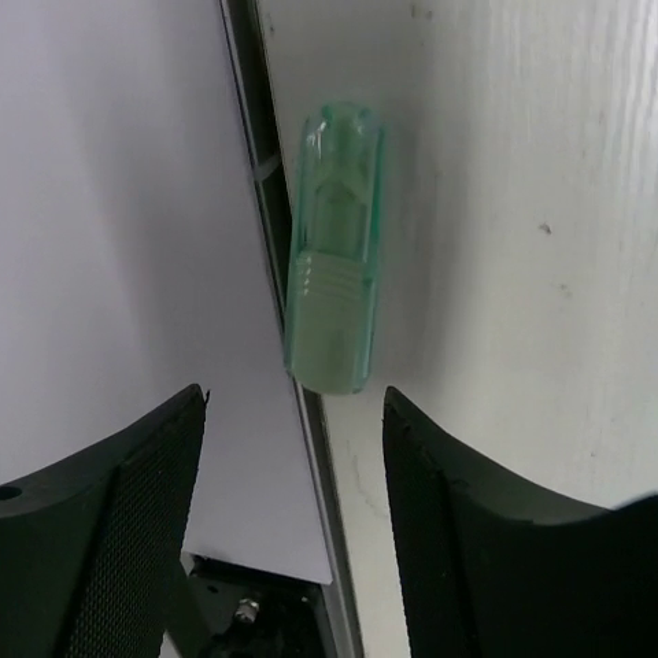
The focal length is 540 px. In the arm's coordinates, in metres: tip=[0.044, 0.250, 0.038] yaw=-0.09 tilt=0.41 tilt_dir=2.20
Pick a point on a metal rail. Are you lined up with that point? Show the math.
Metal rail: pixel (266, 220)
Going straight down, the gripper lands at: (307, 366)
Offset right in the image ~ -0.017 m
Offset up in the image ~ 0.038 m
Image right, in the arm's axes = (cos(yaw), sin(yaw)) = (cos(-0.09), sin(-0.09)) = (0.996, -0.090)
Image up, in the arm's axes = (-sin(yaw), cos(yaw)) = (0.090, 0.996)
Move = offset right * image right + offset up * image up = -0.017 * (0.996, -0.090) + 0.038 * (0.090, 0.996) = (-0.014, 0.039) m
New position = tip + move = (0.044, 0.250) + (-0.014, 0.039) = (0.030, 0.289) m
Distance to move = sqrt((-0.014)**2 + 0.039**2) = 0.041 m
Lined up (within 0.02 m)? 0.041 >= 0.02, so no
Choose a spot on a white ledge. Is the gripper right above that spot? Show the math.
White ledge: pixel (54, 206)
Going straight down, the gripper lands at: (307, 366)
Offset right in the image ~ -0.091 m
Offset up in the image ~ 0.035 m
Image right, in the arm's axes = (cos(yaw), sin(yaw)) = (cos(-0.09), sin(-0.09)) = (0.996, -0.090)
Image up, in the arm's axes = (-sin(yaw), cos(yaw)) = (0.090, 0.996)
Move = offset right * image right + offset up * image up = -0.091 * (0.996, -0.090) + 0.035 * (0.090, 0.996) = (-0.087, 0.043) m
New position = tip + move = (0.044, 0.250) + (-0.087, 0.043) = (-0.043, 0.293) m
Distance to move = sqrt((-0.087)**2 + 0.043**2) = 0.097 m
Lined up (within 0.02 m)? 0.097 >= 0.02, so no
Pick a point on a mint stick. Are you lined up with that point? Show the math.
Mint stick: pixel (335, 267)
Going straight down, the gripper lands at: (307, 366)
Offset right in the image ~ 0.007 m
Offset up in the image ~ 0.033 m
Image right, in the arm's axes = (cos(yaw), sin(yaw)) = (cos(-0.09), sin(-0.09)) = (0.996, -0.090)
Image up, in the arm's axes = (-sin(yaw), cos(yaw)) = (0.090, 0.996)
Move = offset right * image right + offset up * image up = 0.007 * (0.996, -0.090) + 0.033 * (0.090, 0.996) = (0.010, 0.032) m
New position = tip + move = (0.044, 0.250) + (0.010, 0.032) = (0.054, 0.282) m
Distance to move = sqrt(0.010**2 + 0.032**2) = 0.034 m
Lined up (within 0.02 m)? 0.034 >= 0.02, so no
